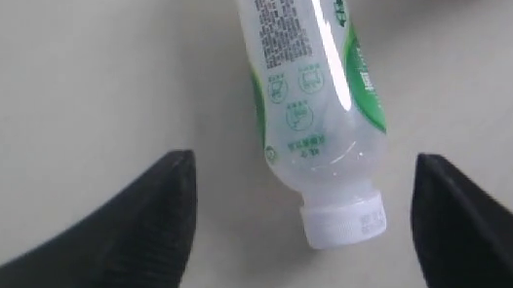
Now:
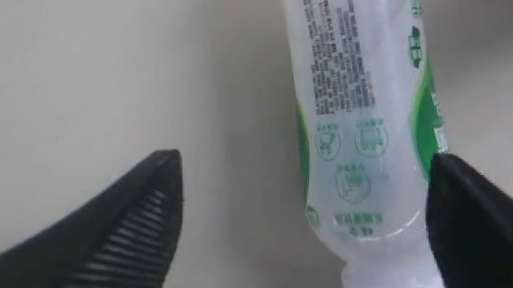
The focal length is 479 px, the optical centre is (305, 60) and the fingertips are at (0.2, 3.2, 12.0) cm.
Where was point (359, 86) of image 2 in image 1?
[298, 40]
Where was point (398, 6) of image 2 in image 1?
out of view
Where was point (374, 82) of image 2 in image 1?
[310, 36]
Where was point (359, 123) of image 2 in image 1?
[300, 68]
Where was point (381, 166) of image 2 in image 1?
[321, 99]
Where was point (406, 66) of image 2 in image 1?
[333, 24]
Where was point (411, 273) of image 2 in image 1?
[354, 191]
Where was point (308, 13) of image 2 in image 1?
out of view
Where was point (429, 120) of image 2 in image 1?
[356, 66]
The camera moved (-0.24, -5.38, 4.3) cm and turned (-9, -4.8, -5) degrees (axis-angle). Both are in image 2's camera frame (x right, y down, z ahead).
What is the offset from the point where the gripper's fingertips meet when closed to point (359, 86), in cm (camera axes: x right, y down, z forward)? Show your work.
In image 1: (298, 40)
Lens distortion: small
With the camera's turn undone = (298, 40) rotated by (9, 4.8, 5) degrees = (344, -35)
Parallax in y = -35 - 86 = -121 px
Pixels from centre = -35 - 60 = -95 px
Depth = (focal length * move down - pixels from centre * move ahead) / parallax = (479 * (-5.38) - (-95) * 4.3) / (-121) = (-2577.02 - (-408.5)) / (-121) = -2168.52 / (-121) = 17.9 cm
Right of the camera = (x - centre x) * depth / focal length = (359 - 305) * 17.9 / 479 = 2.0 cm
Down from the camera = (y - centre y) * depth / focal length = (86 - 60) * 17.9 / 479 = 1.0 cm
Offset = (right, down, depth) - fingertips = (2.0, 1.0, 17.9) - (0.2, 3.2, 12.0) = (1.8, -2.2, 5.9) cm
Would the fingertips close on that exact spot? no
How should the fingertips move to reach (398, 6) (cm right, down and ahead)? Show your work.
In image 1: out of view, so can't triangulate
Estimated depth ≈ 18.3 cm
Right of the camera = (x - centre x) * depth / focal length = (398 - 305) * 18.3 / 479 = 3.6 cm
Down from the camera = (y - centre y) * depth / focal length = (6 - 60) * 18.3 / 479 = -2.1 cm
Offset = (right, down, depth) - fingertips = (3.6, -2.1, 18.3) - (0.2, 3.2, 12.0) = (3.4, -5.3, 6.3) cm
Would the fingertips close on that exact spot? no
